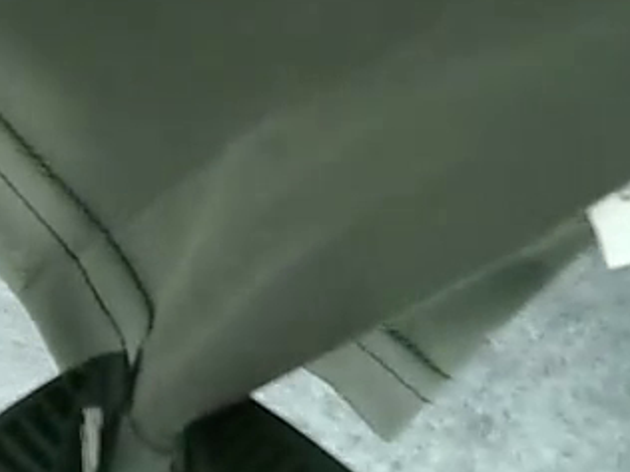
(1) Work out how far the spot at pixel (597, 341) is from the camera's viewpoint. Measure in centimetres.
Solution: 20.0
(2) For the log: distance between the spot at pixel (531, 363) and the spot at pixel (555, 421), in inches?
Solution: 0.7
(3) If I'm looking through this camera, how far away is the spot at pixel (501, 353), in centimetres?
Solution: 19.7
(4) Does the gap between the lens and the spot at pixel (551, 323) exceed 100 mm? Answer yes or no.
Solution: yes
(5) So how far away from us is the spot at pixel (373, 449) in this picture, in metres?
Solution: 0.203
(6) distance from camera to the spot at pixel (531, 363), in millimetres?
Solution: 200
